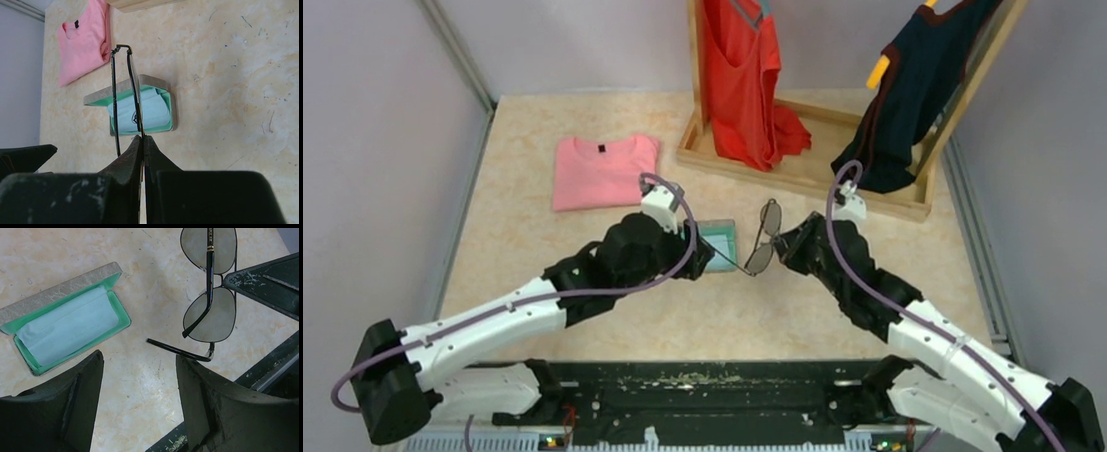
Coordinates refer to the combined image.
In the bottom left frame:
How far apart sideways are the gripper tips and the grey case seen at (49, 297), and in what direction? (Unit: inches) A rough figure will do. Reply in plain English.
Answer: Seen from the wrist camera, the grey case seen at (49, 297) is offset from the fingertips by 4 in to the left.
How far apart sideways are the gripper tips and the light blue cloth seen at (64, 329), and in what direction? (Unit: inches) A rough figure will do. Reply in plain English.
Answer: Seen from the wrist camera, the light blue cloth seen at (64, 329) is offset from the fingertips by 4 in to the left.
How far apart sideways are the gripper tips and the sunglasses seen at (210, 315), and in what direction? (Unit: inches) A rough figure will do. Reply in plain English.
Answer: Seen from the wrist camera, the sunglasses seen at (210, 315) is offset from the fingertips by 3 in to the right.
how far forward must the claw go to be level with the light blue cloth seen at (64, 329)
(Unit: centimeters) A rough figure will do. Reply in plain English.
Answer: Depth-wise, along the approach, the light blue cloth seen at (64, 329) lies in front of the fingers by 11 cm.
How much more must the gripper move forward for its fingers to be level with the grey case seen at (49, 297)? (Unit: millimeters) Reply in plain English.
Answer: Measured along the approach axis, the fingertips are short of the grey case seen at (49, 297) by 87 mm.
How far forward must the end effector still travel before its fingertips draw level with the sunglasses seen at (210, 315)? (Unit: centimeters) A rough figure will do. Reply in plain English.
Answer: The remaining forward travel before the fingers are even with the sunglasses seen at (210, 315) is 7 cm.
